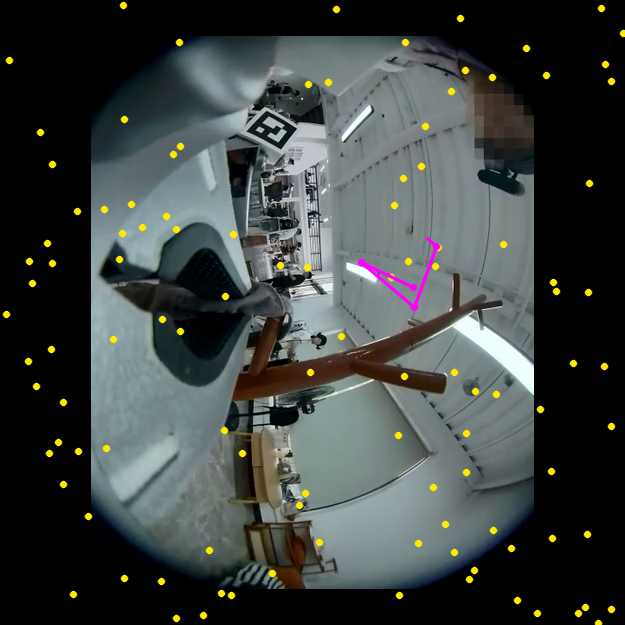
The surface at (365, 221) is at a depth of 2.4 m.
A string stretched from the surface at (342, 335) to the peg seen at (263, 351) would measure 3.7 m.
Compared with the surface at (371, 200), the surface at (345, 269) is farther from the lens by 1.8 m.
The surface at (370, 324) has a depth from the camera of 3.0 m.
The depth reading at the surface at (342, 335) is 3.7 m.
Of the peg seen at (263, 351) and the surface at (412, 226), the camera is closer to the peg seen at (263, 351).
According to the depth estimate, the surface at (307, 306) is 4.7 m from the camera.
